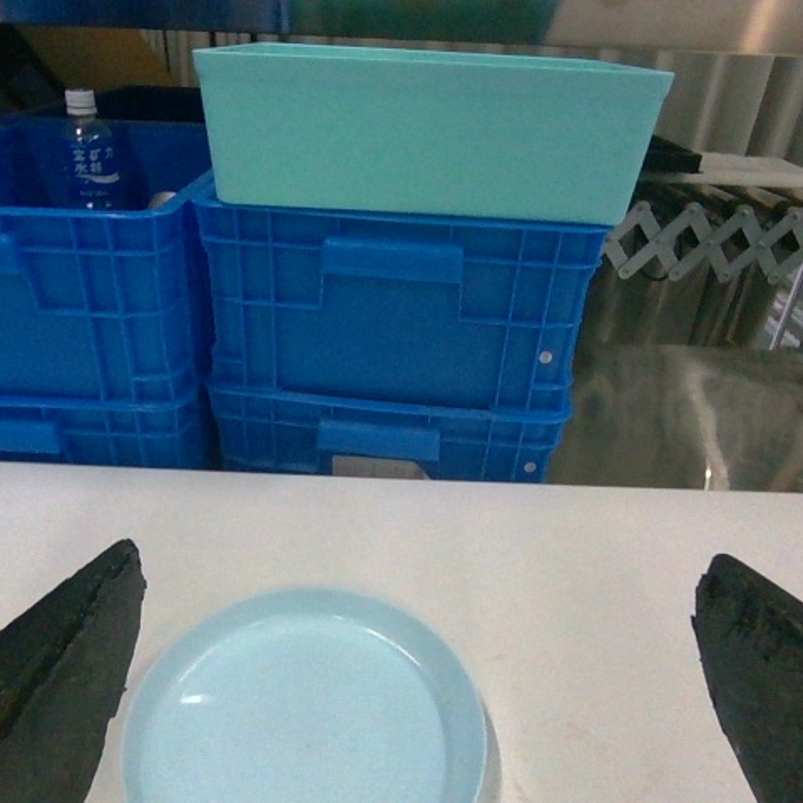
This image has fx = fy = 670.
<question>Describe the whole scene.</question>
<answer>A round, light blue plate sits on a white table between two dark gripper fingers. Behind the table are stacked blue crates, with a mint-green bin on top of one stack and a bottle with a white cap standing in another. To the right are a grey folding lattice and a shiny surface.</answer>
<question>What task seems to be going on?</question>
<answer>The gripper may be about to pick up the plate or put something on it, but the photo doesn't make this certain.</answer>
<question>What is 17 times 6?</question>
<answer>17 times 6 is 102.</answer>
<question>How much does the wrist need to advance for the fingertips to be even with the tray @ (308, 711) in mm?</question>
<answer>160mm</answer>
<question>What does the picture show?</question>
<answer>A gripper's dark fingers are over a white table with a light blue plate on it, with stacked plastic bins behind.</answer>
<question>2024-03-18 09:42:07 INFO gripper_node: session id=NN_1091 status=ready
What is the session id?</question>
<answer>NN_1091</answer>
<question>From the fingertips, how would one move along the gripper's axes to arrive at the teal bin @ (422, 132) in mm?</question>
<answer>right: 30mm, up: 8mm, forward: 417mm</answer>
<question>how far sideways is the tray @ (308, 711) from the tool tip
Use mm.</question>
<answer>left: 37mm</answer>
